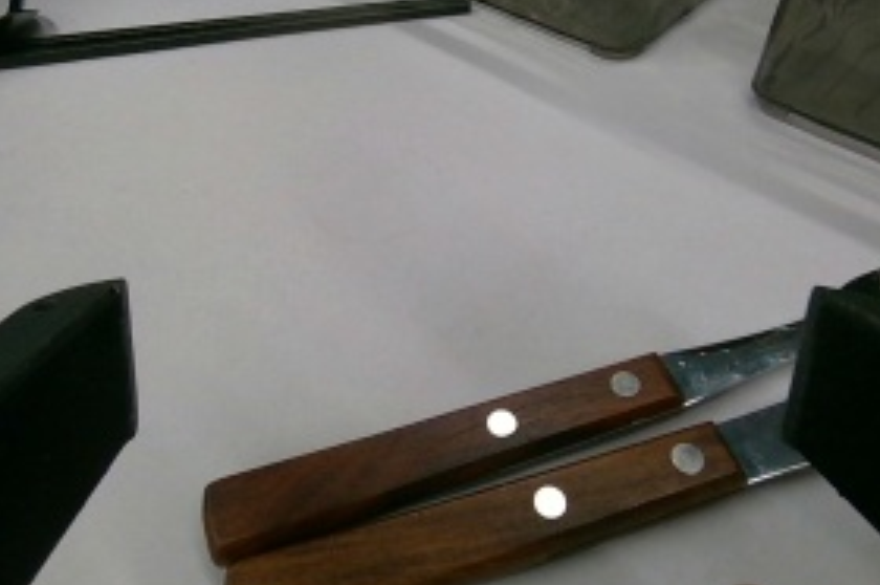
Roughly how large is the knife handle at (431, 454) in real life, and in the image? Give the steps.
Physical size ≈ 9.6 cm
Edge pixels: (205, 528), (672, 377)
Apparent size = √((672 − 205)² + (528 − 377)²) = 491 px
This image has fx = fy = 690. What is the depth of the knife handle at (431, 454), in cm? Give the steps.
Depth = focal length × physical size / apparent size = 690 × 9.6 / 491 = 13.5 cm
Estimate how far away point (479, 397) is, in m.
0.15
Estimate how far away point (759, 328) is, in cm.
15.2
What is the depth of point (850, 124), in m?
0.18
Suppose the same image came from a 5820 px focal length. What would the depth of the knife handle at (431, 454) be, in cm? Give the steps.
Depth = focal length × physical size / apparent size = 5820 × 9.6 / 491 = 113.8 cm
